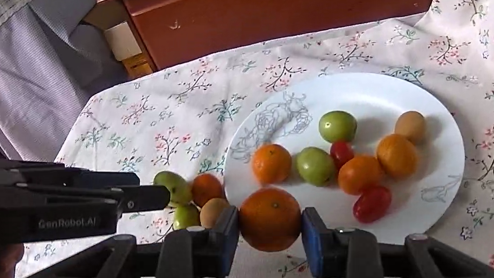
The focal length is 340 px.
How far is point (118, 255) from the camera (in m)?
0.08
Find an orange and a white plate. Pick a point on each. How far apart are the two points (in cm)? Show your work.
Orange: pixel (269, 219), depth ≈ 13.4 cm
White plate: pixel (448, 148), depth ≈ 24.3 cm
Gap across the image ≈ 14.7 cm
Depth gap = 24.3 - 13.4 = 10.9 cm
Distance = √(gap across the image² + depth gap²) = √(14.7² + 10.9²) = 18.3 cm
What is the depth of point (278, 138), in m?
0.32
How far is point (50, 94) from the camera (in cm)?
57.4
